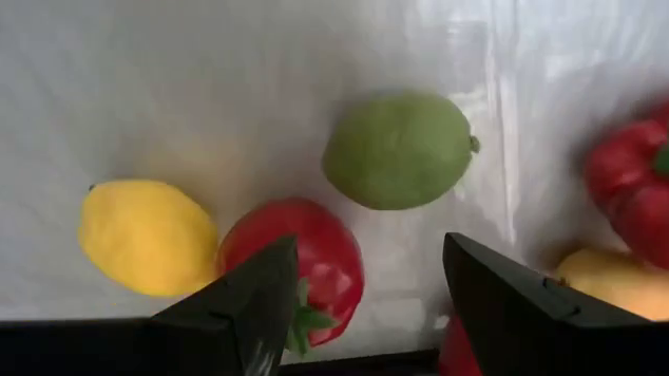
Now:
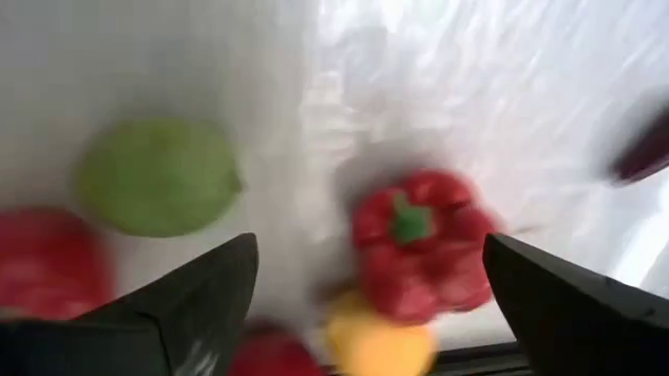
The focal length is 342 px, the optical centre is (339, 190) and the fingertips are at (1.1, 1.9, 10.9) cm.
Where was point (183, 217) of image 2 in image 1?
[427, 184]
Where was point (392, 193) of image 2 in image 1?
[644, 129]
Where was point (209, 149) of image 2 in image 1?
[446, 111]
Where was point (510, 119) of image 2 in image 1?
out of view
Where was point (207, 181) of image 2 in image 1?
[449, 144]
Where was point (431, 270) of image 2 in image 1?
out of view
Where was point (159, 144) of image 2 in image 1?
[403, 113]
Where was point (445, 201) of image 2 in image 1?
out of view
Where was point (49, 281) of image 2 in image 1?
[321, 258]
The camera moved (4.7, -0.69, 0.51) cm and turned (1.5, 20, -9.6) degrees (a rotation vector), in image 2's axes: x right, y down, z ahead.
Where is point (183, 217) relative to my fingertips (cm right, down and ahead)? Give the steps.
Same point in image 1: (427, 184)
Lens distortion: small
Without the rotation = (427, 184) rotated by (-1.5, -20, 9.6) degrees = (305, 198)
Shift in x = 305 - 183 = 122 px
Pixels from centre = 305 - 339 = -34 px
Depth = (focal length × move right - pixels from centre × move ahead) / shift = (342 × 4.7 - (-34) × 0.51) / 122 = (1607.4 - (-17.34)) / 122 = 1624.74 / 122 = 13.3 cm
Right of the camera = (x - centre x) × depth / focal length = (183 - 339) × 13.3 / 342 = -6.1 cm
Down from the camera = (y - centre y) × depth / focal length = (217 - 190) × 13.3 / 342 = 1.1 cm
From the fingertips = (right, down, depth) - fingertips = (-6.1, 1.1, 13.3) - (1.1, 1.9, 10.9) = (-7.2, -0.8, 2.4) cm
Between the fingers? no
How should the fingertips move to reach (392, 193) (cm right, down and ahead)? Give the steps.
Same point in image 1: (644, 129)
Lens distortion: small
Without the rotation = (644, 129) rotated by (-1.5, -20, 9.6) degrees = (479, 182)
Shift in x = 479 - 392 = 87 px
Pixels from centre = 479 - 339 = 140 px
Depth = (focal length × move right - pixels from centre × move ahead) / shift = (342 × 4.7 - 140 × 0.51) / 87 = (1607.4 - 71.4) / 87 = 1536 / 87 = 17.7 cm
Right of the camera = (x - centre x) × depth / focal length = (392 - 339) × 17.7 / 342 = 2.7 cm
Down from the camera = (y - centre y) × depth / focal length = (193 - 190) × 17.7 / 342 = 0.2 cm
From the fingertips = (right, down, depth) - fingertips = (2.7, 0.2, 17.7) - (1.1, 1.9, 10.9) = (1.6, -1.7, 6.8) cm
Between the fingers? no
